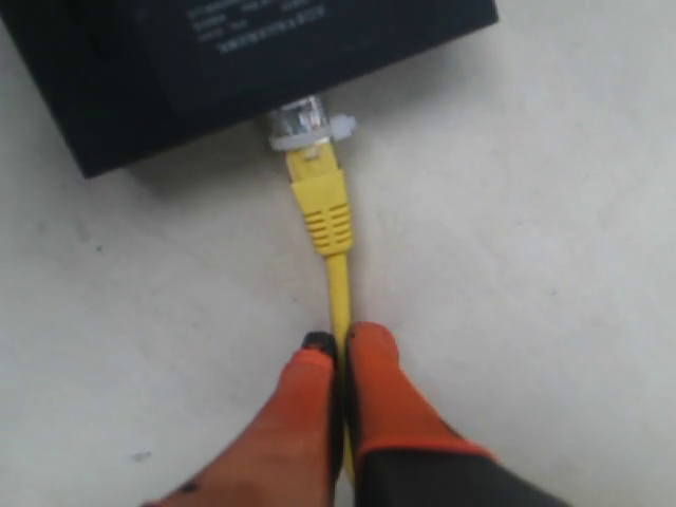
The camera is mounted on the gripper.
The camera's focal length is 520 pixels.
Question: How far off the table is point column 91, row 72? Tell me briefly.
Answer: It's 2.4 cm up.

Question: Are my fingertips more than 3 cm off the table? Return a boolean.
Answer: False

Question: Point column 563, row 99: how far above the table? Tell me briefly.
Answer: It's 0.0 cm up.

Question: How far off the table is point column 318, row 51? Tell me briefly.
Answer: Its height is 2.3 cm.

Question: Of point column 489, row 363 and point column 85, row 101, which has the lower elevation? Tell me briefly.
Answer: It's point column 489, row 363.

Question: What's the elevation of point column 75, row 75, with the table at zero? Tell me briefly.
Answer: Its height is 2.4 cm.

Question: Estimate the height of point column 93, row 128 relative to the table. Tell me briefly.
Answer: Its height is 2.4 cm.

